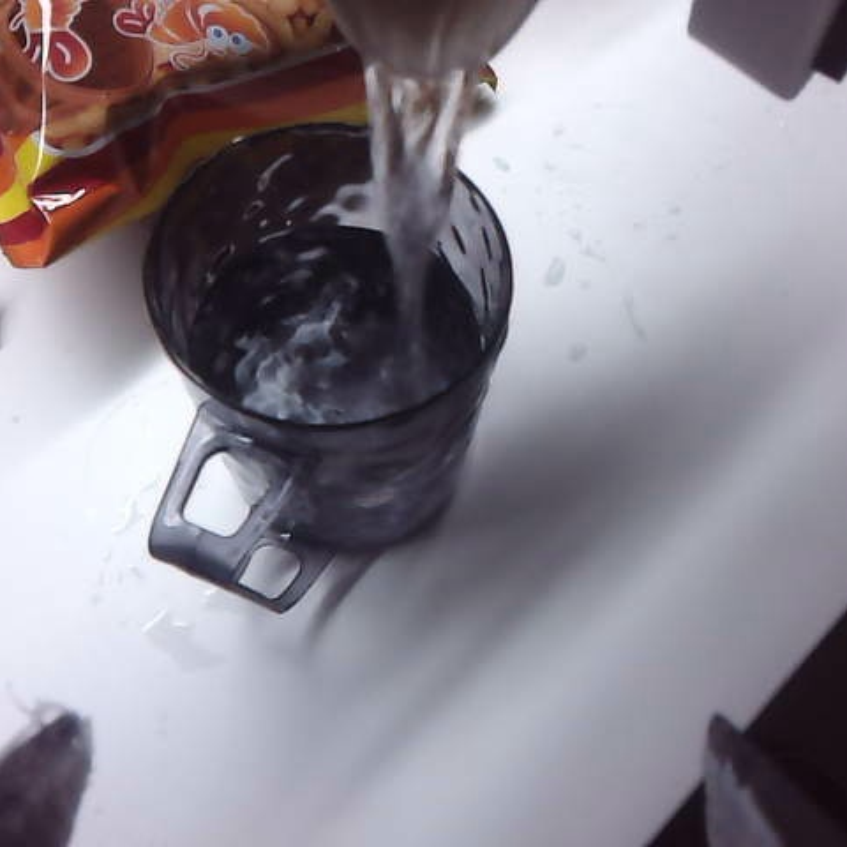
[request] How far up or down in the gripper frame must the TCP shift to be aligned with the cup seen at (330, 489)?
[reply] Down by 22 millimetres
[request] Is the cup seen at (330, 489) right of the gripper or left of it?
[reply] left
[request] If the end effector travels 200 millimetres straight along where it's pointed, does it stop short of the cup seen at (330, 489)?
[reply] No
